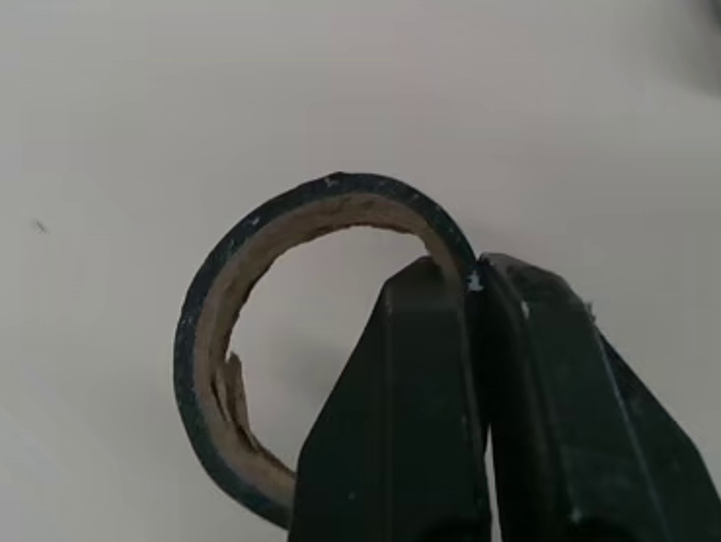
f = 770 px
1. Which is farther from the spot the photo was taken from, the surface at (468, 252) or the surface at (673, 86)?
The surface at (673, 86)
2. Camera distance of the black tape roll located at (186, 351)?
0.089 m
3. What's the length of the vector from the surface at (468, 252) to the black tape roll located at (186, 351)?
0.035 m
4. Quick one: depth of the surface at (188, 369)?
0.088 m
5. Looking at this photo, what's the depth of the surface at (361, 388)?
0.072 m
